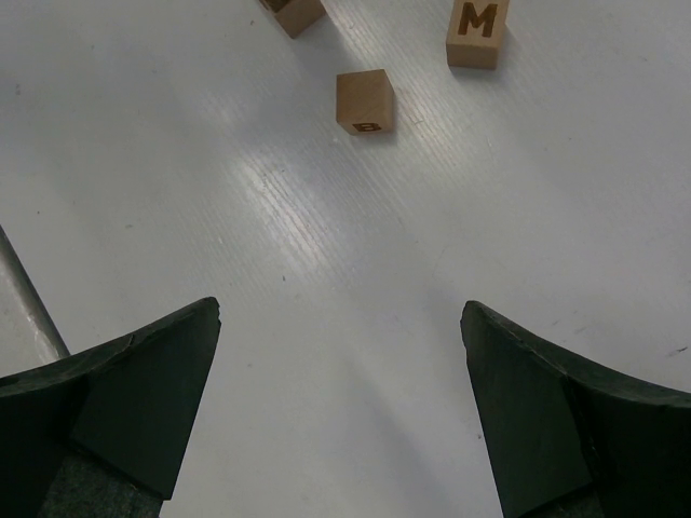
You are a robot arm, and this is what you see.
Input: If the lettered block at <478, 21> drifted to the left in the image, would it gain clearance from the plain wood cube at <294, 18>?
Output: No.
Input: In standard image coordinates, is the x value of the lettered block at <478, 21> greater than half the image width?
Output: Yes.
